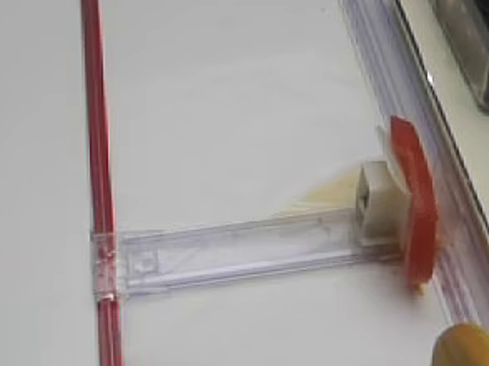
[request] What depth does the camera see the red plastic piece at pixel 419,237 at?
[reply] roughly 14.0 inches
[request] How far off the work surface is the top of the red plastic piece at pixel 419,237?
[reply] roughly 2.2 inches
